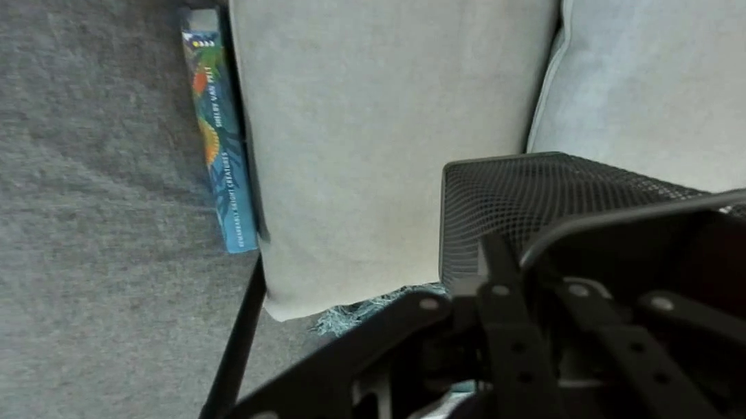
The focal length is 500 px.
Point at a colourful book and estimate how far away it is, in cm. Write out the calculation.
Position in the image: (219, 126)
Opposite edges: (201, 133), (241, 126)
Size in pixels = √((241 - 201)² + (133 - 126)²) = 41 px
Real size ≈ 3.9 cm
Distance = focal length · real size / size in pixels = 500 · 3.9 / 41 = 47.6 cm
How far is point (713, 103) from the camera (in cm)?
43.1
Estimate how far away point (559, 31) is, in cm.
47.1
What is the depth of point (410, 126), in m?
0.47
